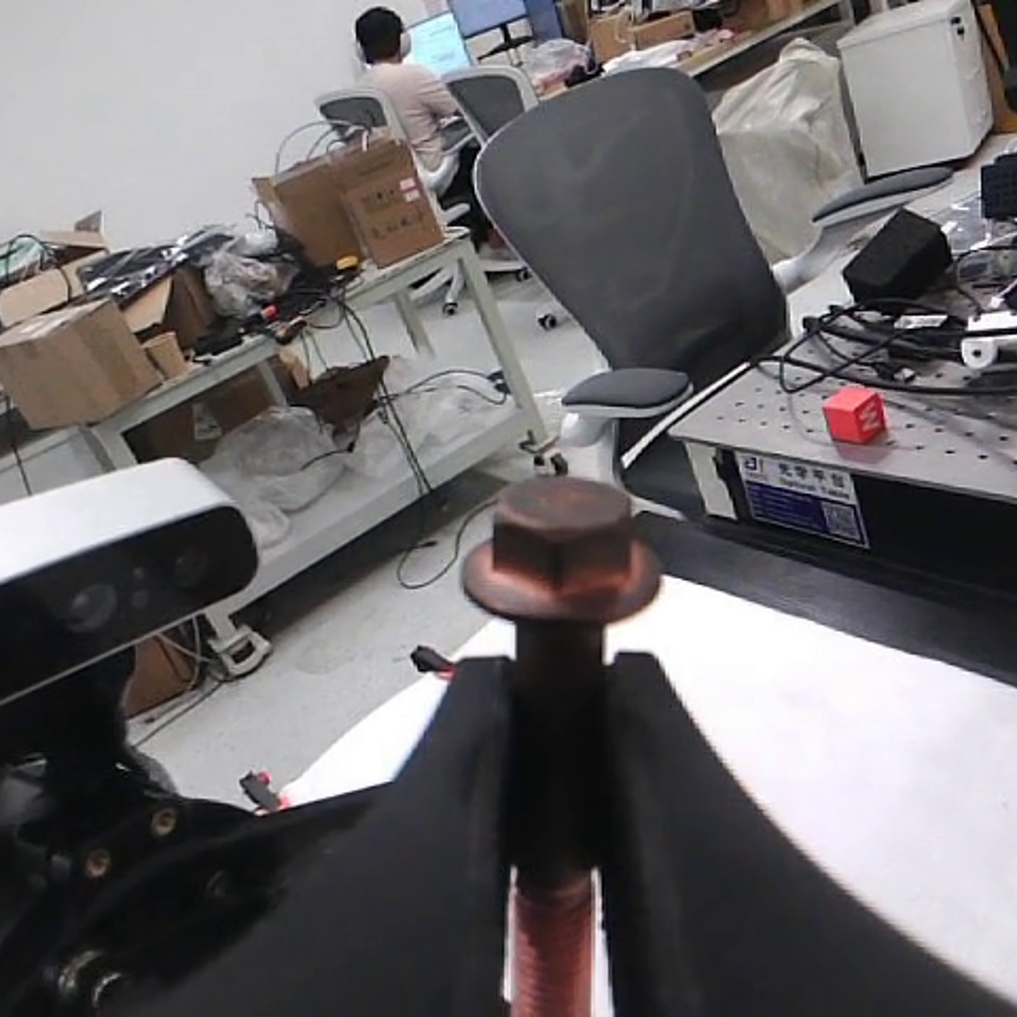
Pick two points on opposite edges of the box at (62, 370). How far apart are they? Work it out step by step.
Actual size ≈ 36.7 cm
Edges: (13, 401), (130, 329)
Apparent size = √((130 − 13)² + (401 − 329)²) = 137 px
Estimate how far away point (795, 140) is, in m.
3.414
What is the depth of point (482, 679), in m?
0.116
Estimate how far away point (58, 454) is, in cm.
307.1
